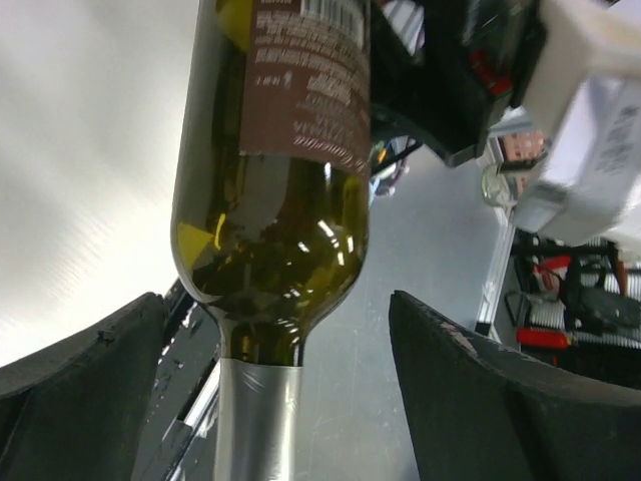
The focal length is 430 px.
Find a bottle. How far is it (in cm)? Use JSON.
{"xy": [268, 224], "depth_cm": 13.0}
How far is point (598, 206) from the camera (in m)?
0.12
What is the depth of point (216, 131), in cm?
13.8
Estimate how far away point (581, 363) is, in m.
3.72
